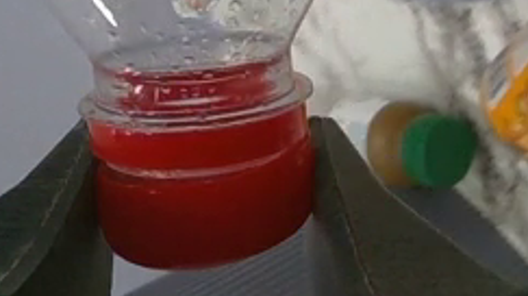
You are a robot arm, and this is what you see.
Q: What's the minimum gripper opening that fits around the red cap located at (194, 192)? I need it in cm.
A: 3.0 centimetres.
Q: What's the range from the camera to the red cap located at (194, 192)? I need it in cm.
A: 11.1 centimetres.
